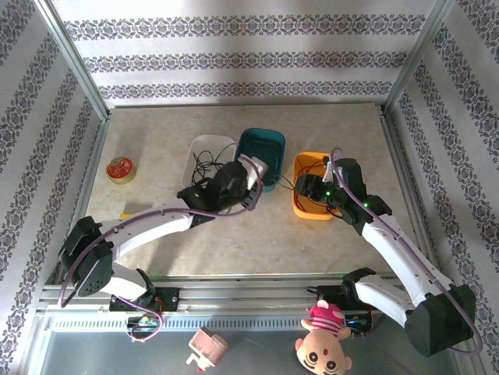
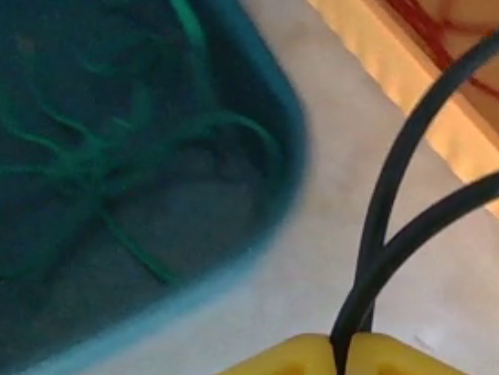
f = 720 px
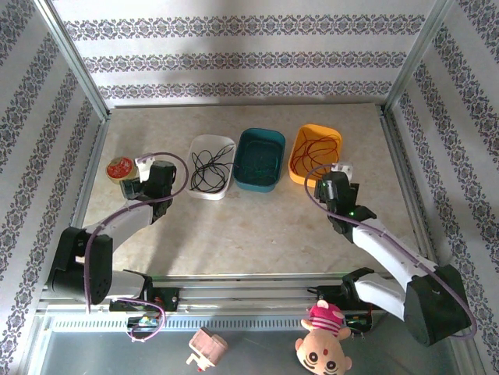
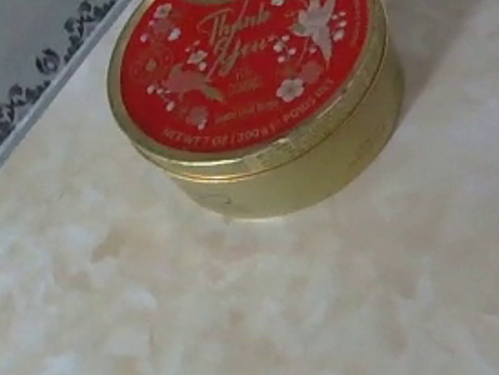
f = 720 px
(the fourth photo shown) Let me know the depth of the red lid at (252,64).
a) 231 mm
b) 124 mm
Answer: a
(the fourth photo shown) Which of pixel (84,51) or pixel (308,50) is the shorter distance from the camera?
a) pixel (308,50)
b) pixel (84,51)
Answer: a
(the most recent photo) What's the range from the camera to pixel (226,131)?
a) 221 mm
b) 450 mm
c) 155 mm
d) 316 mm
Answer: a
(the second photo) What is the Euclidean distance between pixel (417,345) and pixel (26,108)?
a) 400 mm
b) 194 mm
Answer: b
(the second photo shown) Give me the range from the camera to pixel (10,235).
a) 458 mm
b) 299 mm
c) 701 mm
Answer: b
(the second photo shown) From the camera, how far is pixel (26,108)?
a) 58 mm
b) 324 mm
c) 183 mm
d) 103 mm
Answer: b
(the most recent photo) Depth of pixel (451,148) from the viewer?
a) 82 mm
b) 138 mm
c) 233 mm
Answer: c
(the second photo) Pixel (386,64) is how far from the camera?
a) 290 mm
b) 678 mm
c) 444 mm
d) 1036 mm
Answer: a
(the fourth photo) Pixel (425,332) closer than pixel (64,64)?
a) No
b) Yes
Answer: b
